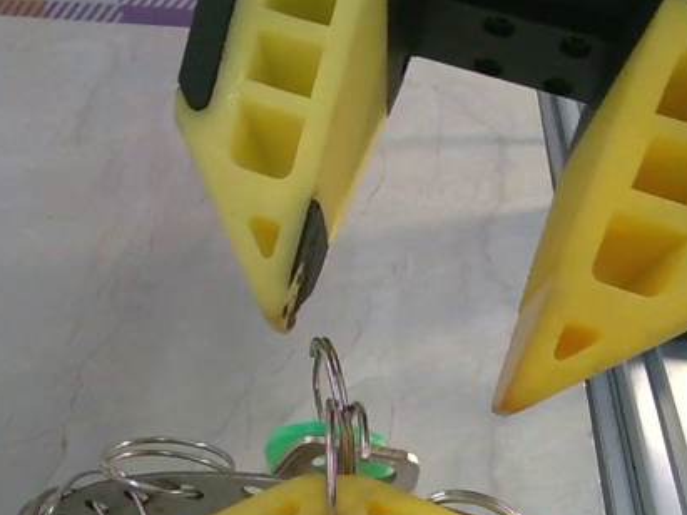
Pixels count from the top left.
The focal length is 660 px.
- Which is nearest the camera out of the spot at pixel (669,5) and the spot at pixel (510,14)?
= spot at pixel (669,5)
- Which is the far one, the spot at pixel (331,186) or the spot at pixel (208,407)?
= spot at pixel (208,407)
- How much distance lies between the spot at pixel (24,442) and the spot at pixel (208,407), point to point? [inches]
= 3.2
